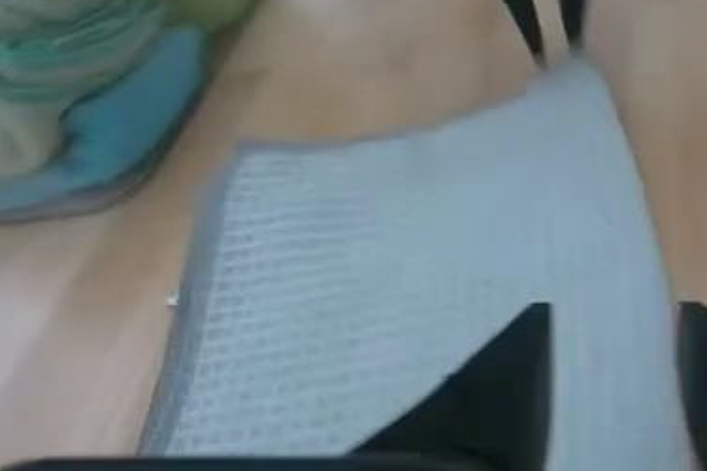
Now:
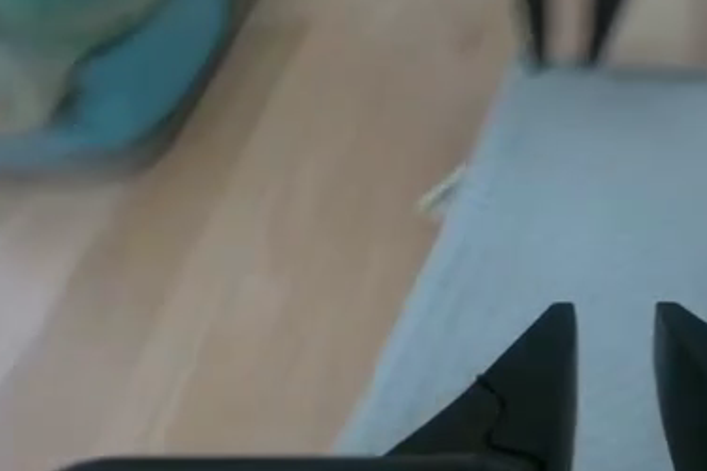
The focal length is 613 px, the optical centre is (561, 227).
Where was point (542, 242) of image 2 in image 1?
[442, 220]
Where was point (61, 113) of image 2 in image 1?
[57, 154]
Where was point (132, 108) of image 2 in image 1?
[118, 146]
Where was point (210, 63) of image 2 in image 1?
[188, 107]
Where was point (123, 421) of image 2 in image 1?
[100, 394]
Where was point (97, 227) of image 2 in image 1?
[90, 246]
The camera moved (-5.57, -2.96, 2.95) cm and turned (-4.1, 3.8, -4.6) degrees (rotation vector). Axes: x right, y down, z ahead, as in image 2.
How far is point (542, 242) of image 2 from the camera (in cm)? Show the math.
Same point in image 1: (442, 220)
Lens distortion: small
With the camera's turn undone = (442, 220) rotated by (4.1, -3.8, 4.6) degrees = (401, 164)
Disparity in x = 401 - 542 = -141 px
Pixels from centre = 401 - 561 = -160 px
Depth = (focal length × move right - pixels from centre × move ahead) / disparity = (613 × (-5.57) - (-160) × 2.95) / (-141) = (-3414.41 - (-472)) / (-141) = -2942.41 / (-141) = 20.9 cm
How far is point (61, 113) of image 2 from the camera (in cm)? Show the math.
Same point in image 1: (57, 154)
Lens distortion: too large to triangulate
Depth by eye ≈ 23.2 cm
